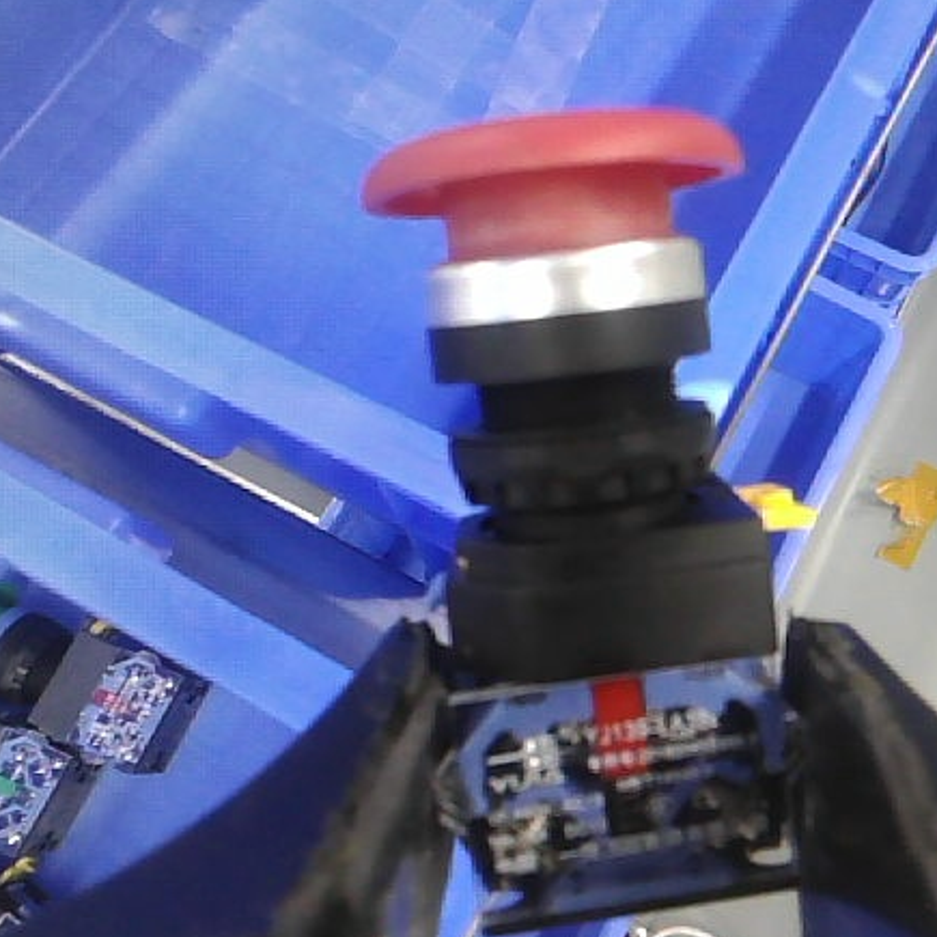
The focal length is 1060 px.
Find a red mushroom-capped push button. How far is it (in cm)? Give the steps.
Location: (580, 179)
Endpoints: (367, 205), (741, 160)
Size in the image = sqrt((741 - 367)**2 + (205 - 160)**2) = 377 px
True size ~ 3.7 cm
Depth = focal length * true size / size in the image = 1060 * 3.7 / 377 = 10.4 cm
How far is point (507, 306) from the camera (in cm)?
9.8
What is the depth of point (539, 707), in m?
0.10
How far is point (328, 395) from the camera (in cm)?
25.1
